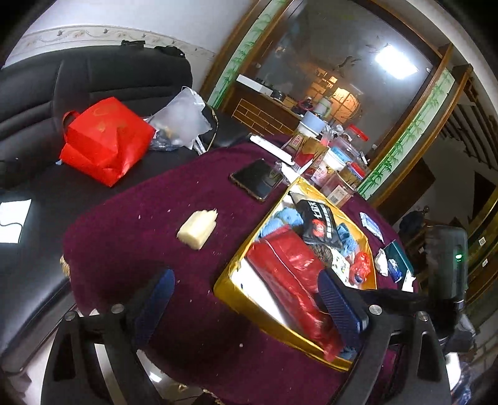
Operator: Is it the red bag at 106,138 or the phone that's farther from the camera?
A: the phone
B: the red bag
Robot: B
Operator: The yellow-rimmed box and the pale yellow sponge block: which one is nearer to the camera?
A: the pale yellow sponge block
B: the yellow-rimmed box
Robot: B
Operator: Planning a pinch grasp: is the pale yellow sponge block narrower than the 7 cm finger gap?
A: Yes
B: No
Robot: A
Operator: What is the distance between the pale yellow sponge block at 194,232 and the red bag at 106,138, measured point to point?
A: 19.6 cm
B: 91.2 cm
C: 32.7 cm
D: 54.6 cm
Robot: D
